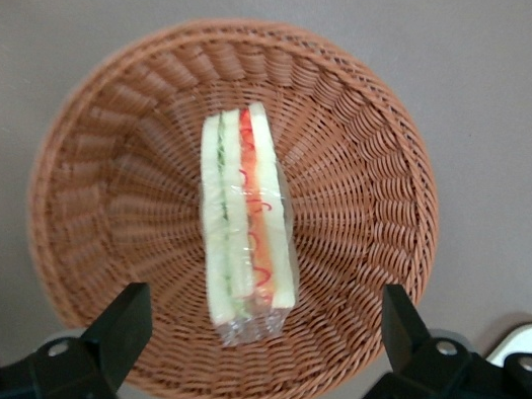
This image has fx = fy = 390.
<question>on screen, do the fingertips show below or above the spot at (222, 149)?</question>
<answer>below</answer>
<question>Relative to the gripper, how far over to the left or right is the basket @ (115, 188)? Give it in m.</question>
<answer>left 0.134 metres</answer>
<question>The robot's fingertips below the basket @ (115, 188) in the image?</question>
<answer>yes</answer>
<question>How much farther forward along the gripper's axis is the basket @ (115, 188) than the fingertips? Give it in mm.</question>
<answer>155 millimetres</answer>
